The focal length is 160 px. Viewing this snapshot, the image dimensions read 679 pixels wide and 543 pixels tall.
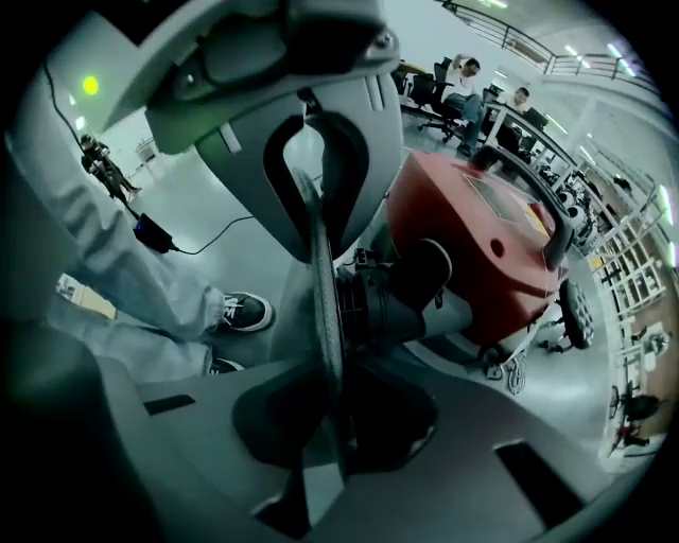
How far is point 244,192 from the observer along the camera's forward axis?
0.077 meters

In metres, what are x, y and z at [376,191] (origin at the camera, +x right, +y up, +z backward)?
(0.022, 0.049, -0.091)

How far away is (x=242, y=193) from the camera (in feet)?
0.254

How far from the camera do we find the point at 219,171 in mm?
63

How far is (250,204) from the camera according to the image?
84 millimetres

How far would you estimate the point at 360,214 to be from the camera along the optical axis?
0.100 metres

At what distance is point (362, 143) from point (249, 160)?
58mm

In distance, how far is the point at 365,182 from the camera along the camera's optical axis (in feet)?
0.285

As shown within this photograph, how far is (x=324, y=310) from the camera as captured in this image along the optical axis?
0.280 ft

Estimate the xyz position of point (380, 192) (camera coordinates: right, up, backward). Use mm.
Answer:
(25, 49, -92)

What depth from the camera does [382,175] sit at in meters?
0.085

